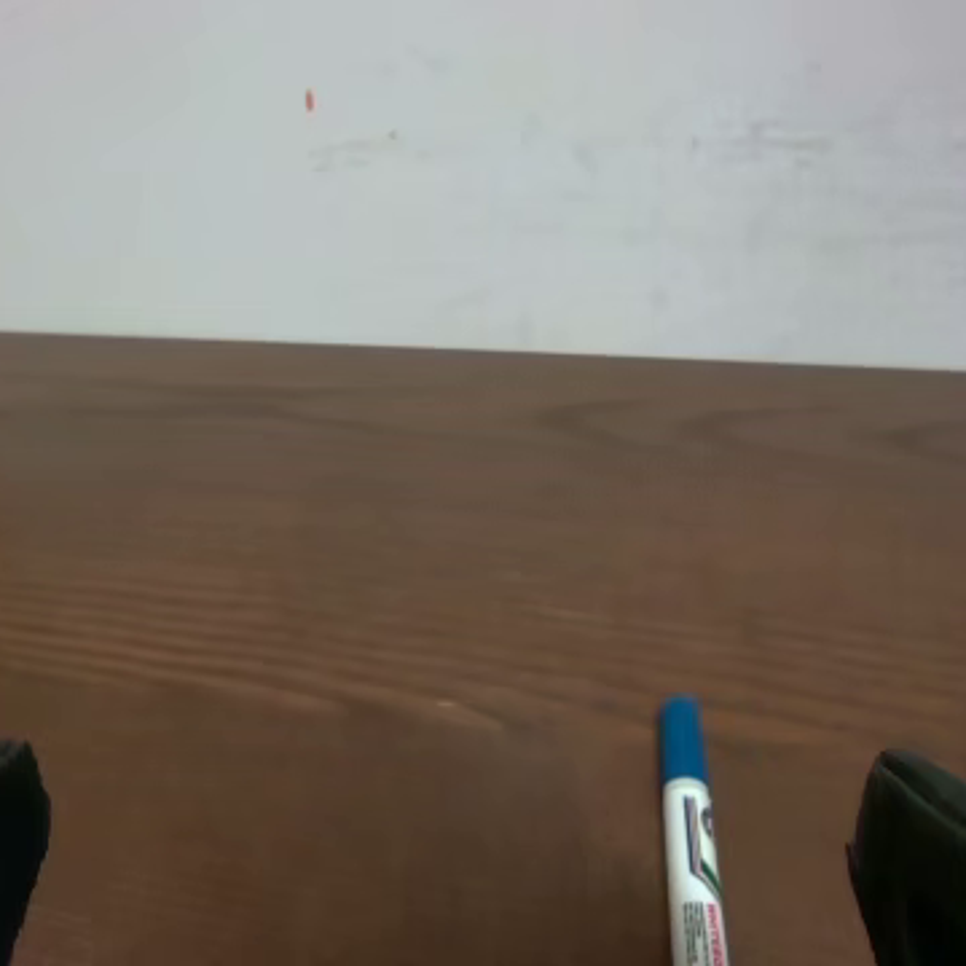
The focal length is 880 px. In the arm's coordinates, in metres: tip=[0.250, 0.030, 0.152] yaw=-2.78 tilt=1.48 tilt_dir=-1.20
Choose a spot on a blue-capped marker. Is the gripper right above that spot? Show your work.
Blue-capped marker: pixel (688, 817)
Where the gripper would land: below the picture
Offset right in the picture: about 0.072 m
Offset up in the picture: about 0.112 m
Picture right, in the arm's axes = (cos(yaw), sin(yaw)) = (cos(-2.78), sin(-2.78)) = (-0.935, -0.354)
Picture up, in the arm's axes = (-sin(yaw), cos(yaw)) = (0.354, -0.935)
Move = offset right * picture right + offset up * picture up = 0.072 * (-0.935, -0.354) + 0.112 * (0.354, -0.935) = (-0.028, -0.130) m
Goal = tip + move = (0.250, 0.030) + (-0.028, -0.130) = (0.222, -0.100) m
Distance to move = sqrt((-0.028)^2 + (-0.130)^2) = 0.133 m
Lined up (within 0.02 m)? 0.133 >= 0.02, so no
